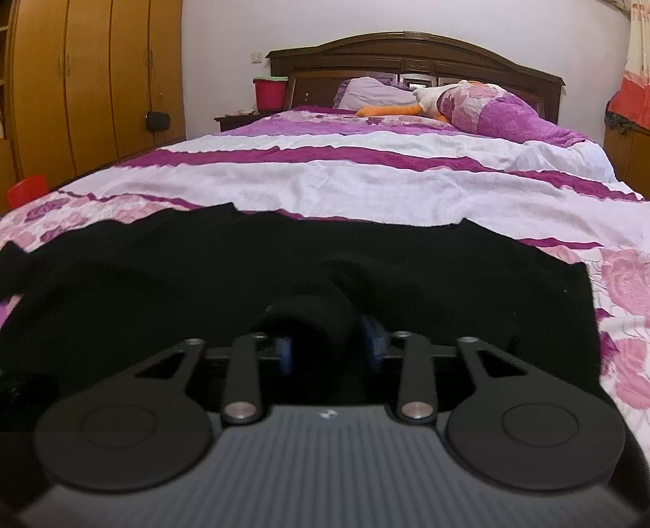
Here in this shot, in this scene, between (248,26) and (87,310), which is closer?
(87,310)

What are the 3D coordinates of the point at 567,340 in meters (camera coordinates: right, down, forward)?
(0.147, 0.055, 0.138)

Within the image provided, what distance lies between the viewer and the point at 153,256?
236mm

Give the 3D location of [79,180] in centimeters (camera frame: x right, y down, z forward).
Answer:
(-66.5, -18.8, 58.3)

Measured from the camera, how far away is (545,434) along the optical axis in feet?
0.13

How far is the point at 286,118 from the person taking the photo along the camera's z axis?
55.71 inches

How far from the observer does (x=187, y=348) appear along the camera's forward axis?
0.08 metres

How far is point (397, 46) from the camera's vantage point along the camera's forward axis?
5.412 ft

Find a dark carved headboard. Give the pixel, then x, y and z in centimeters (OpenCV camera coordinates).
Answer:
[414, 56], at (56.5, -129.2, 165.3)

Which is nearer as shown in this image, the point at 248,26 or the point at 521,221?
the point at 521,221

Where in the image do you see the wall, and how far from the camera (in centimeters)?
(325, 20), 169.9 centimeters

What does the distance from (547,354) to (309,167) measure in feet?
1.25

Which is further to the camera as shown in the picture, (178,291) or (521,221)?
(521,221)

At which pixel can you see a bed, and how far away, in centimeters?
[365,178], 39.5 centimeters

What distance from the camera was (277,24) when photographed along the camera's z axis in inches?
70.30

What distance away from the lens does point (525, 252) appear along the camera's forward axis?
22.9 cm

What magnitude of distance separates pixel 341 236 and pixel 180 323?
0.15 metres

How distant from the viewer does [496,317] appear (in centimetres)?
14.3

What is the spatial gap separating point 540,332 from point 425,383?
13.7 centimetres

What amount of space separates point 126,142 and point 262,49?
124.7cm
